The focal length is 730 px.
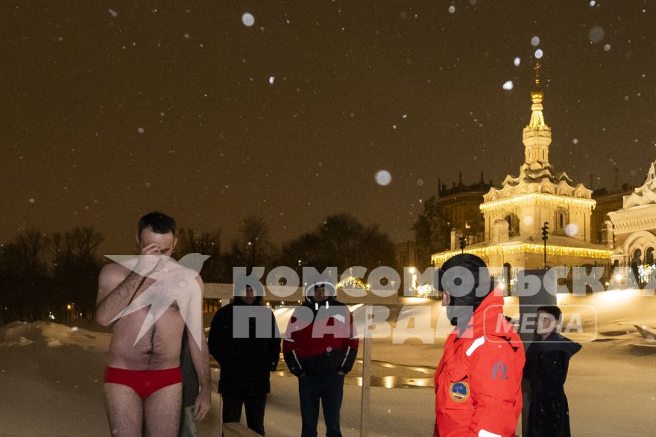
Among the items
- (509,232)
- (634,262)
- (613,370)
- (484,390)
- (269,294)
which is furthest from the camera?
(509,232)

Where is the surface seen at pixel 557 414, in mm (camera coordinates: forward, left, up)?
(5695, -1868, -1591)

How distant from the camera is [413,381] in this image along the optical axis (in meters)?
16.3

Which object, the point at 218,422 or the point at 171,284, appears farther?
the point at 218,422

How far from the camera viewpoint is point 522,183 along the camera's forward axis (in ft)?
232

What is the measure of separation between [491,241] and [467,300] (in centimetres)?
6839

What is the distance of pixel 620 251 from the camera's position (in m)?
48.4

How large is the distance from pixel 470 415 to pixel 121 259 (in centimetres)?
239

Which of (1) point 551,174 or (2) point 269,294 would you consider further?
(1) point 551,174

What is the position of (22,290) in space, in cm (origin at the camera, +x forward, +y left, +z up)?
(7924, 3165, -786)

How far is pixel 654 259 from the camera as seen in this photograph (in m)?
44.7

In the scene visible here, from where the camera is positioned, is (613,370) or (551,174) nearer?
(613,370)

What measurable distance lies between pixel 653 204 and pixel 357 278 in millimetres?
24831

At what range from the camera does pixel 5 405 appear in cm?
1136

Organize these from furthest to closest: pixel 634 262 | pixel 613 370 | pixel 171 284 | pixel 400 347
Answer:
pixel 634 262
pixel 400 347
pixel 613 370
pixel 171 284

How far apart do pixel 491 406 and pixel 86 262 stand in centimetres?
8354

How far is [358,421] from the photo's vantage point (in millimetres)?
11282

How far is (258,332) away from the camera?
24.7ft

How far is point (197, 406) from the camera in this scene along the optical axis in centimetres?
488

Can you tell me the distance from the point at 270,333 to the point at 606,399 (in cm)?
839

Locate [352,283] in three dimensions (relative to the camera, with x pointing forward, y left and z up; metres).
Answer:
(50.89, -1.84, -4.65)

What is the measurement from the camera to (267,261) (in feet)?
251

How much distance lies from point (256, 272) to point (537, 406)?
167 inches
